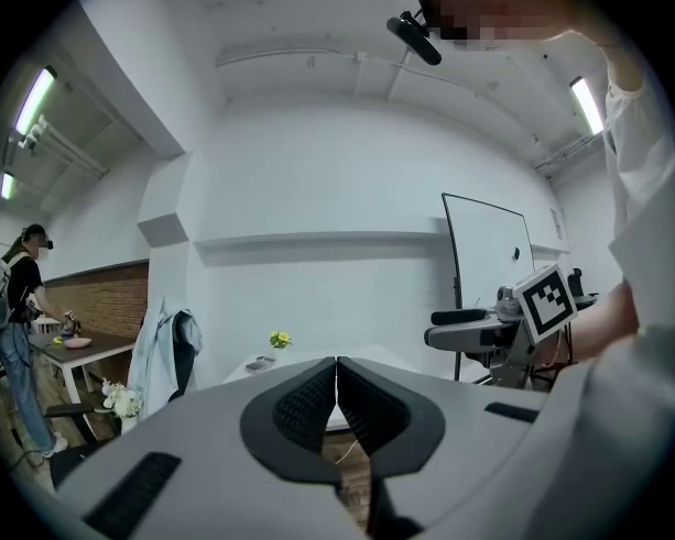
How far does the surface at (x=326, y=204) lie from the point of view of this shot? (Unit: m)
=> roughly 1.009 meters
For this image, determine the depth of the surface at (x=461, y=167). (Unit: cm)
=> roughly 126.9 centimeters
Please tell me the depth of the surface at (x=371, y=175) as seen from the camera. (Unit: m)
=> roughly 1.089 meters
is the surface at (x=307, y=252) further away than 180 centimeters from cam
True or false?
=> false
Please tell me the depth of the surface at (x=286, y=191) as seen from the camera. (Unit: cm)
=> roughly 98.6 centimeters
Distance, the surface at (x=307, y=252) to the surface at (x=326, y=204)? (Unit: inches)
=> roughly 13.5 inches
